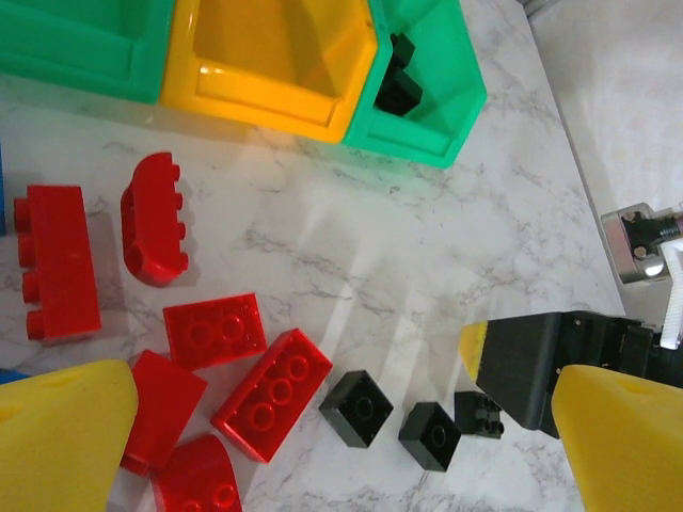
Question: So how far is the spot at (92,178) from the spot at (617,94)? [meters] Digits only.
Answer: 0.725

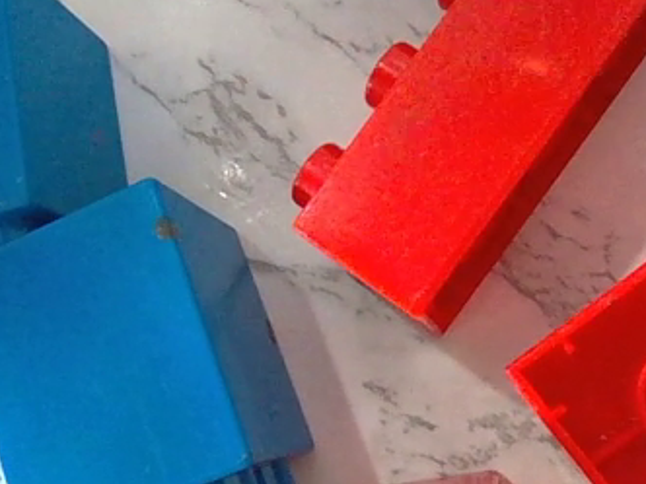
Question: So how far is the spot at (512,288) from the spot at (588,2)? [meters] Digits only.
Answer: 0.043

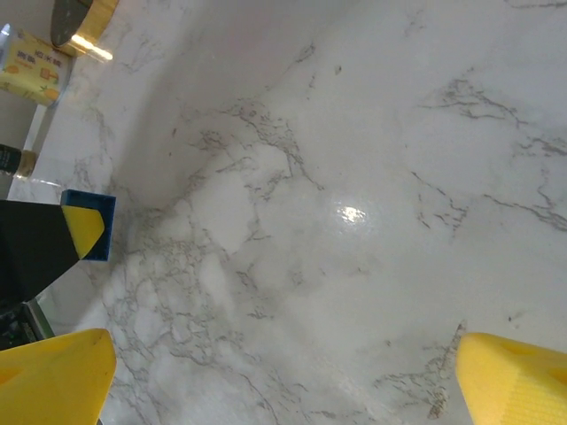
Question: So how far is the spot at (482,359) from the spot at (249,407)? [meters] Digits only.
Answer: 0.123

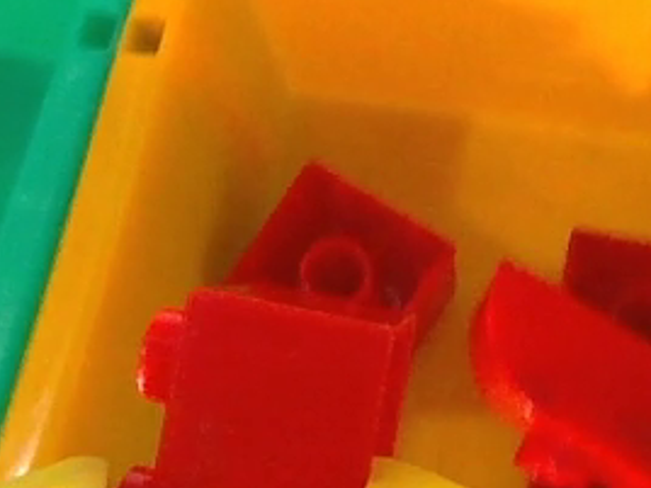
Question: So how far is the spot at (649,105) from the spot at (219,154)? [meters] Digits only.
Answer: 0.087

